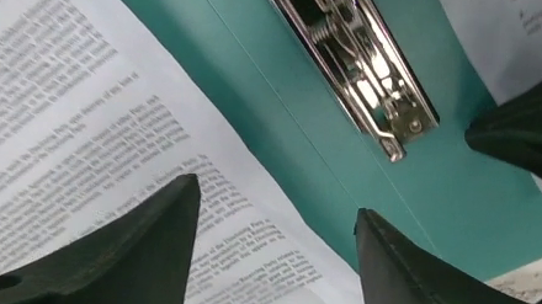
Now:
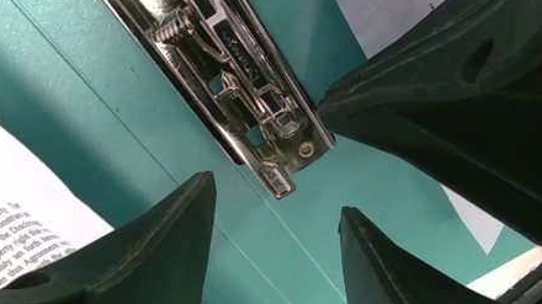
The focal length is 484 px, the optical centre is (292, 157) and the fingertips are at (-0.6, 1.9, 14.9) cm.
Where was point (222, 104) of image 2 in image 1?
[354, 87]
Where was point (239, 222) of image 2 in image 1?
[355, 177]
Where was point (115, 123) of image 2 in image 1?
[274, 98]
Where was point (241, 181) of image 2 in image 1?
[361, 146]
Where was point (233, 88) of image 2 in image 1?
[363, 75]
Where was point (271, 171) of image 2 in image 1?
[388, 141]
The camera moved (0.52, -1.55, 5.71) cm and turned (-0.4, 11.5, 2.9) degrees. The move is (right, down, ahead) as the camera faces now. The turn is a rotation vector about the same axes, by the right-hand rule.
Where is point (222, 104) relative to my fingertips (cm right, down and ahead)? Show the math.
Same point in image 1: (354, 87)
Lens distortion: small
Without the rotation = (354, 87) rotated by (0.4, -11.5, -2.9) degrees = (253, 83)
Disparity in x = 253 - 222 = 31 px
Pixels from centre = 253 - 292 = -39 px
Depth = (focal length * move right - pixels from centre * move ahead) / disparity = (484 * 0.52 - (-39) * 5.71) / 31 = (251.68 - (-222.69)) / 31 = 474.37 / 31 = 15.3 cm
Right of the camera = (x - centre x) * depth / focal length = (222 - 292) * 15.3 / 484 = -2.2 cm
Down from the camera = (y - centre y) * depth / focal length = (104 - 157) * 15.3 / 484 = -1.7 cm
Offset = (right, down, depth) - fingertips = (-2.2, -1.7, 15.3) - (-0.6, 1.9, 14.9) = (-1.6, -3.6, 0.4) cm
Would closing now pinch that exact spot? no
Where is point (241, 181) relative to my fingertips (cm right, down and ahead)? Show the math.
Same point in image 1: (361, 146)
Lens distortion: small
Without the rotation = (361, 146) rotated by (0.4, -11.5, -2.9) degrees = (263, 142)
Disparity in y = 142 - 181 = -39 px
Pixels from centre = 142 - 157 = -15 px
Depth = (focal length * move down - pixels from centre * move ahead) / disparity = (484 * (-1.55) - (-15) * 5.71) / (-39) = (-750.2 - (-85.65)) / (-39) = -664.55 / (-39) = 17.0 cm
Right of the camera = (x - centre x) * depth / focal length = (241 - 292) * 17.0 / 484 = -1.8 cm
Down from the camera = (y - centre y) * depth / focal length = (181 - 157) * 17.0 / 484 = 0.8 cm
Offset = (right, down, depth) - fingertips = (-1.8, 0.8, 17.0) - (-0.6, 1.9, 14.9) = (-1.2, -1.1, 2.1) cm
Would closing now pinch that exact spot? no
